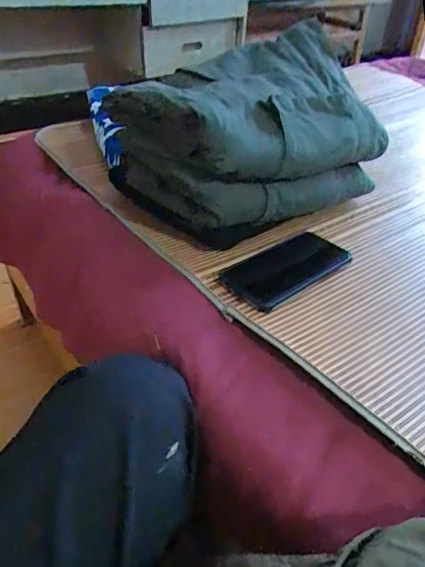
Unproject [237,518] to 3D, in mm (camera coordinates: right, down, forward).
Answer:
(20, 181, 346)

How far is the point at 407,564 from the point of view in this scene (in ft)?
0.841

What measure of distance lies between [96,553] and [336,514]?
0.590ft

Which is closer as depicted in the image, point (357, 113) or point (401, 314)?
point (401, 314)

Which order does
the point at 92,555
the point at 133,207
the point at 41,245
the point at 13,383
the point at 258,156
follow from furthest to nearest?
the point at 13,383, the point at 41,245, the point at 133,207, the point at 258,156, the point at 92,555

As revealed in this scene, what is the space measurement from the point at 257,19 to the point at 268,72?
1103mm

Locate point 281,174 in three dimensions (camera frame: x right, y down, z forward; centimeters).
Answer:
(7.9, -12.3, 51.2)

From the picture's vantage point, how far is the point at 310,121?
519mm

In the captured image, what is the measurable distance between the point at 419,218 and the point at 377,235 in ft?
0.305

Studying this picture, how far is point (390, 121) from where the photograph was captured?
909 mm

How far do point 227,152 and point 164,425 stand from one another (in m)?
0.268

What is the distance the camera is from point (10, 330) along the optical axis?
101.1cm

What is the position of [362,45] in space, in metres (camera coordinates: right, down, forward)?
(0.634, -1.007, 1.908)

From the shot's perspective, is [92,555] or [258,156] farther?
[258,156]

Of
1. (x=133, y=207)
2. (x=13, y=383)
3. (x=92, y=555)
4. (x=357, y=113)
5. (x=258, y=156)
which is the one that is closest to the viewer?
(x=92, y=555)

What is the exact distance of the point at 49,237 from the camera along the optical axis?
712 millimetres

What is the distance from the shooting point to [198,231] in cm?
54.7

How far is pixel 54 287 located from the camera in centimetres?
73.5

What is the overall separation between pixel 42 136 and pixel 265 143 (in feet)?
1.488

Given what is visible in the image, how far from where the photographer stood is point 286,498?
34.8 cm

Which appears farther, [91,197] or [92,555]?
[91,197]

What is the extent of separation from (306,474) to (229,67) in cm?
48.9

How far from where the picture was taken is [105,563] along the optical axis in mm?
331
